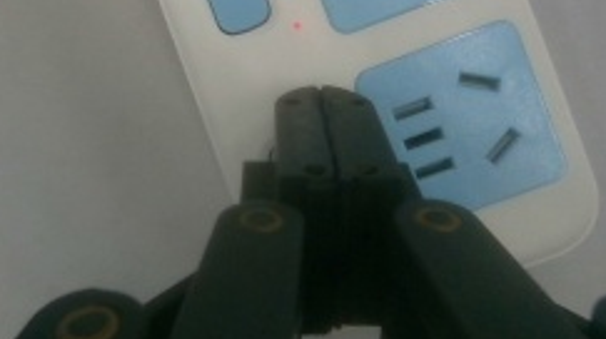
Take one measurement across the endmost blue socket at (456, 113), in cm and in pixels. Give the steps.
True span: about 3.5 cm
Opposite edges: (431, 45), (492, 208)
Span in pixels = sqrt((492 - 431)^2 + (208 - 45)^2) = 174 px
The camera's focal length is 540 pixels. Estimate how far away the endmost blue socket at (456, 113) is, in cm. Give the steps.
Depth = focal length * true span / span in pixels = 540 * 3.5 / 174 = 10.9 cm
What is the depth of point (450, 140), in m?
0.108
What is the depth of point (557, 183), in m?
0.107
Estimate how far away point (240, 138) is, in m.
0.112
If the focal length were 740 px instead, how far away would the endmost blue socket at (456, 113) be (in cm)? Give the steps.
Depth = focal length * true span / span in pixels = 740 * 3.5 / 174 = 14.9 cm
